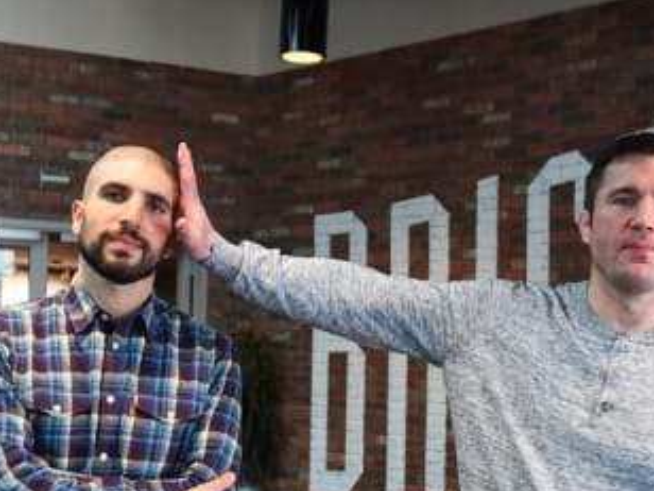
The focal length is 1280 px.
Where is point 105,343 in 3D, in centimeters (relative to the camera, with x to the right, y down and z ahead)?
(-38, 17, 219)

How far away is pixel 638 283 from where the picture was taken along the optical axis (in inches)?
75.7

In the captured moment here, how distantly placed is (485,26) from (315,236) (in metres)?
1.56

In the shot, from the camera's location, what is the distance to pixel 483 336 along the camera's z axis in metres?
2.06

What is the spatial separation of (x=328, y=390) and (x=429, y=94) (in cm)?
174

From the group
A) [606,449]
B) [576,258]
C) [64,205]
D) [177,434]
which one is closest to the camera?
[606,449]

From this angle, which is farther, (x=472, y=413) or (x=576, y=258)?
(x=576, y=258)

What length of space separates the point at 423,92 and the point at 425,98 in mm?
43

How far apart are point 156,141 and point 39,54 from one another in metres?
0.84

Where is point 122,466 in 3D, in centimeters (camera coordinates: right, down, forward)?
(-34, 37, 214)

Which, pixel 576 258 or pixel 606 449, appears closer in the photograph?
pixel 606 449

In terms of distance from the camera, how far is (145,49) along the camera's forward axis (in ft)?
24.7

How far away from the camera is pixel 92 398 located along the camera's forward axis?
2.14m

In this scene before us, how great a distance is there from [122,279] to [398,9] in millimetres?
5229

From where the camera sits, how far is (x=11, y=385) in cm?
212

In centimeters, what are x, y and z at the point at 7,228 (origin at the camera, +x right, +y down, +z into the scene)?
(-178, -9, 710)

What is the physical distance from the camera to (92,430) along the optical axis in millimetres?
2133

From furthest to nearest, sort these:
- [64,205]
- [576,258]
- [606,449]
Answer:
[64,205] → [576,258] → [606,449]

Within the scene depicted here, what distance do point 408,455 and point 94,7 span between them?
3.11 m

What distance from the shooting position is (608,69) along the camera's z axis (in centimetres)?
609

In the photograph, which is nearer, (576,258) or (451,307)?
(451,307)

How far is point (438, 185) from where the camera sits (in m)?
6.79

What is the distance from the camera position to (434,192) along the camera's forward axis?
22.3ft
